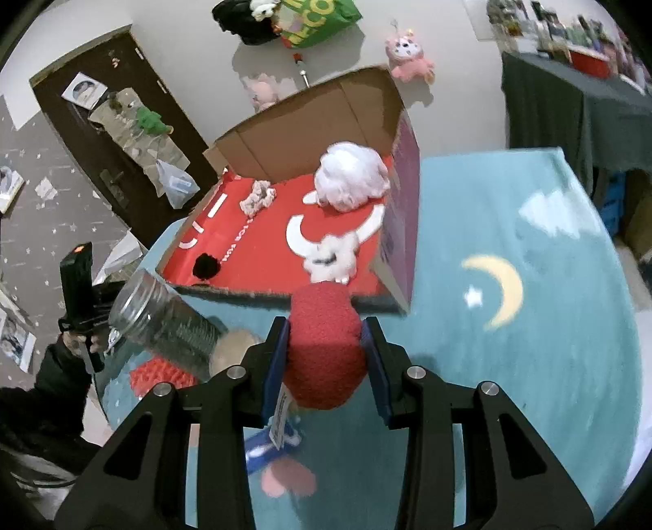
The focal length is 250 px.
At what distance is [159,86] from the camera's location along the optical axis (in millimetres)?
1108

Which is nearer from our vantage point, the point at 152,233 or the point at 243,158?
the point at 243,158

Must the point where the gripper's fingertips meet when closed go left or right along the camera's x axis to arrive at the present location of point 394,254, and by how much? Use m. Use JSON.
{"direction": "right", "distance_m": 0.045}

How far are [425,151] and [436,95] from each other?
31.4 cm

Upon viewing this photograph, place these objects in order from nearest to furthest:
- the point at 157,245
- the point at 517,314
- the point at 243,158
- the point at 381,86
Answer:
the point at 517,314 < the point at 381,86 < the point at 243,158 < the point at 157,245

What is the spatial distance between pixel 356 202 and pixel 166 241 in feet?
1.894

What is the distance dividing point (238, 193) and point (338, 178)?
25.6 cm

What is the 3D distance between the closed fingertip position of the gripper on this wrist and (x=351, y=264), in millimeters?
95

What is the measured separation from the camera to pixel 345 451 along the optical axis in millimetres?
132

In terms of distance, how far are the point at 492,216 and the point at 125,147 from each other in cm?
160.4

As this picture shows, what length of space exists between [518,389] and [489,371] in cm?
2.6

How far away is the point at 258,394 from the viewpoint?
0.067 metres

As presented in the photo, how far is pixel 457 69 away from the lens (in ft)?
2.381

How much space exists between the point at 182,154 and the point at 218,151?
49.00 inches

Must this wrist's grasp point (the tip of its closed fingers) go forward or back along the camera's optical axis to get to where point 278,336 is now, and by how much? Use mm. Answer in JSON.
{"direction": "back", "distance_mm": 31}

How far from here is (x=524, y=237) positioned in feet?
0.549

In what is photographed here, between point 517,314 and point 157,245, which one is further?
point 157,245

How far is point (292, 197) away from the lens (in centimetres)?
38.6

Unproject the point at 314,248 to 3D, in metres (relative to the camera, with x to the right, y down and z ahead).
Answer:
(-0.010, -0.013, 0.280)

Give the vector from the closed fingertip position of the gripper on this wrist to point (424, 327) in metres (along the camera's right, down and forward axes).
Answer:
(0.072, 0.013, 0.040)

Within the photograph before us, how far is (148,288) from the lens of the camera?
15.3 cm

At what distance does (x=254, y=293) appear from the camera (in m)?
0.213

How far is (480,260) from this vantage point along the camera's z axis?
17.9cm

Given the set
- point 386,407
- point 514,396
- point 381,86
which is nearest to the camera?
point 386,407

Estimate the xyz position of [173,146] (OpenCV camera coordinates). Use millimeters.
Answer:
(-943, -715, 1257)

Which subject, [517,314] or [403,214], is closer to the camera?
[517,314]

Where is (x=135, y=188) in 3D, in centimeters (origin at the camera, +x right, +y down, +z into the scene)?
(-106.9, -40.5, 109.0)
